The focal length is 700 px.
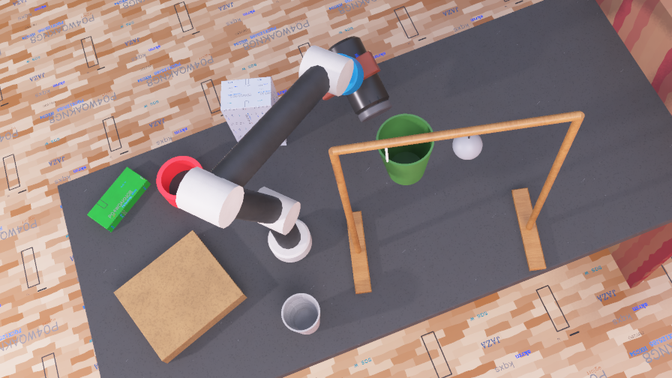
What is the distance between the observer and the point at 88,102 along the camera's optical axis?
2300mm

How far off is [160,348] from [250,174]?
482 millimetres

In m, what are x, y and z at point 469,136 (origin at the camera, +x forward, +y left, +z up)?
(0.918, -0.175, 0.069)

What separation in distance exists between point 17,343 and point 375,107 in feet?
4.456

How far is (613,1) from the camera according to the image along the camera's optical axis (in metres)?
1.418

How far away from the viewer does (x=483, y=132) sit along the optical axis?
900 mm

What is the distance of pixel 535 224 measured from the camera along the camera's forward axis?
130.3 cm

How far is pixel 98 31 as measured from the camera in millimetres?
2406

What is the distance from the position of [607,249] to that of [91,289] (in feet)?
4.457

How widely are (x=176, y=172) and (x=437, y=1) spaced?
1244mm

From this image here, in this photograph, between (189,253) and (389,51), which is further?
(389,51)

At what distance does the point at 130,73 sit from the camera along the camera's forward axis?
232.6 centimetres

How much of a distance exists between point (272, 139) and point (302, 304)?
1.301ft

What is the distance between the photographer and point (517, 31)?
1.479m

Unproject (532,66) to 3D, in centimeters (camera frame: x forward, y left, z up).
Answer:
(144.3, -40.7, 25.4)

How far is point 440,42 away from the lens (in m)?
1.489

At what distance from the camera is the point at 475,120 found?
141.0 centimetres

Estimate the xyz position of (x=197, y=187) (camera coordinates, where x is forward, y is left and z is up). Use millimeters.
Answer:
(907, 180, 1)

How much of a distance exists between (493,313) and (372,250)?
71.0cm

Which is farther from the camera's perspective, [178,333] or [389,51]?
[389,51]
